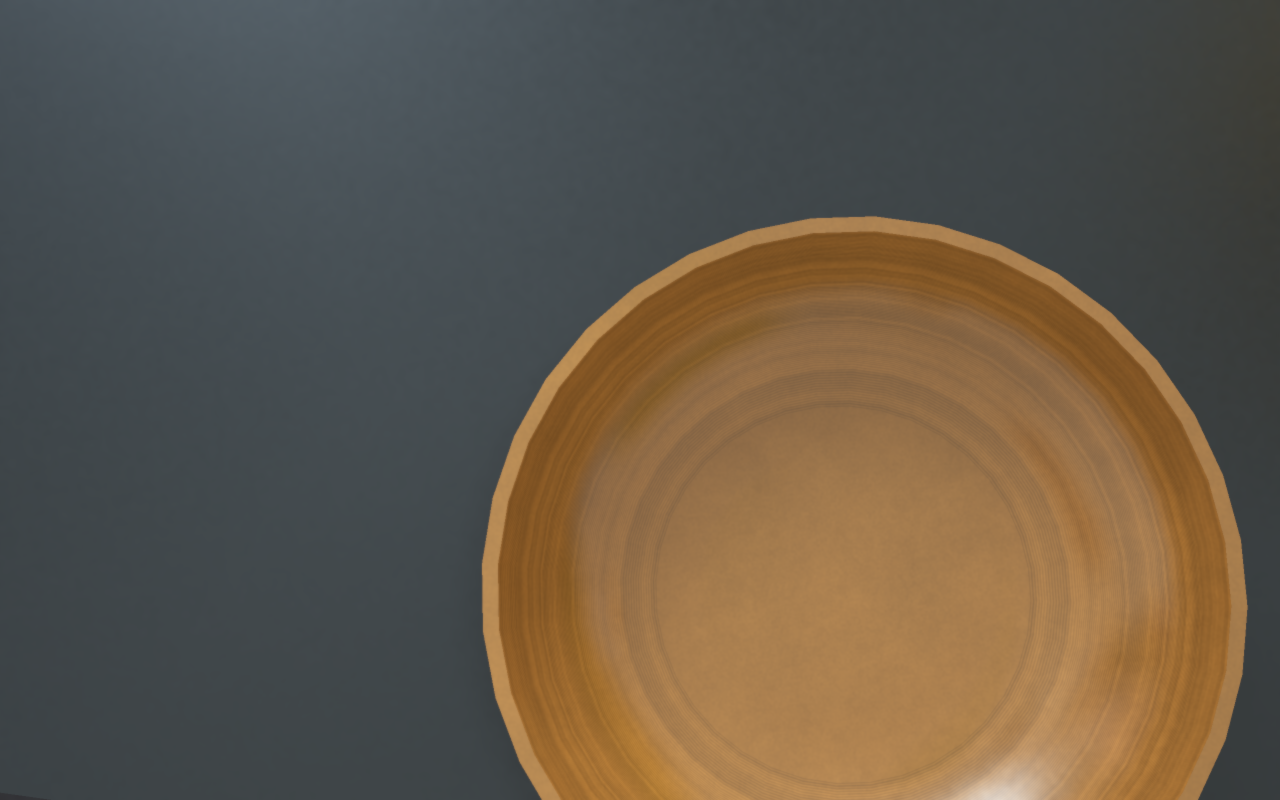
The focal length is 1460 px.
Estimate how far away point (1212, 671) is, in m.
0.275
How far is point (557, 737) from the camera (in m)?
0.280
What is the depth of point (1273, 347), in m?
0.316
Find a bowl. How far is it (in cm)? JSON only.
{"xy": [862, 538], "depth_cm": 30.5}
